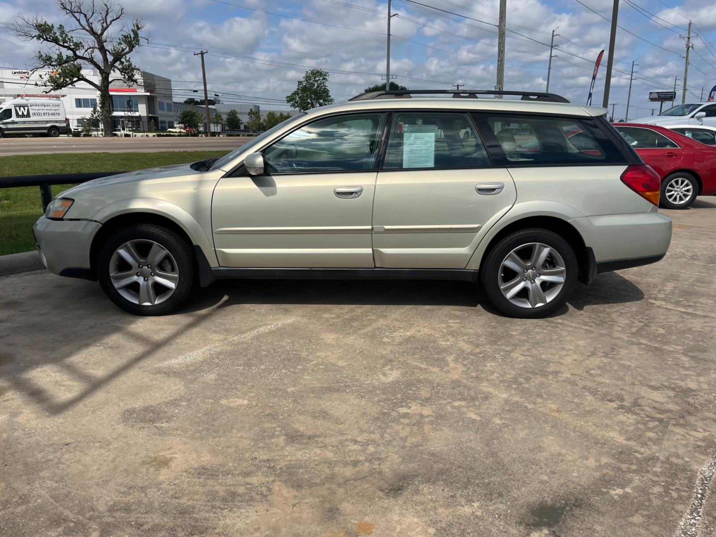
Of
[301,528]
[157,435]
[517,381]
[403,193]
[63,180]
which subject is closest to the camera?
[301,528]

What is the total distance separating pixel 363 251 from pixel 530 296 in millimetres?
1403

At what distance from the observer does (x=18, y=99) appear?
133 ft

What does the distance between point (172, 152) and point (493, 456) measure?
20.0 meters

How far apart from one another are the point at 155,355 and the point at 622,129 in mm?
10539

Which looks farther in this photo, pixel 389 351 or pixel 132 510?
pixel 389 351

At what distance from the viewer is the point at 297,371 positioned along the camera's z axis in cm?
378

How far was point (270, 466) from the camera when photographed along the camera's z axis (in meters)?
2.77

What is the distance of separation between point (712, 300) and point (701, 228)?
450 centimetres

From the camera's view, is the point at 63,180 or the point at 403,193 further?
the point at 63,180

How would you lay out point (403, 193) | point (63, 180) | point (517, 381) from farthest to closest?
point (63, 180), point (403, 193), point (517, 381)

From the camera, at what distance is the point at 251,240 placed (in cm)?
466

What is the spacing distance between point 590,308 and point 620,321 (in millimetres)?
379

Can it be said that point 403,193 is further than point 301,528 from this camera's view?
Yes

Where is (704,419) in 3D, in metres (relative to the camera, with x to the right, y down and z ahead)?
(1.92, 0.84, 3.22)

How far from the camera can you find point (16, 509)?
2.46 meters

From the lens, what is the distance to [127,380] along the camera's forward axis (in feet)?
11.9

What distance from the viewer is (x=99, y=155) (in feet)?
61.1

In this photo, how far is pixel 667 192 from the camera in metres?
11.3

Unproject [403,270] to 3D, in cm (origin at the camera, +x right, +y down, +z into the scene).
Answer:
(37, 2, 472)

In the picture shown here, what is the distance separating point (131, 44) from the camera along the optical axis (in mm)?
49469

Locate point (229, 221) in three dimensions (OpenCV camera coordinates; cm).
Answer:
(-102, -37, 462)

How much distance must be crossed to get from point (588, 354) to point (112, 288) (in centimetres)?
370
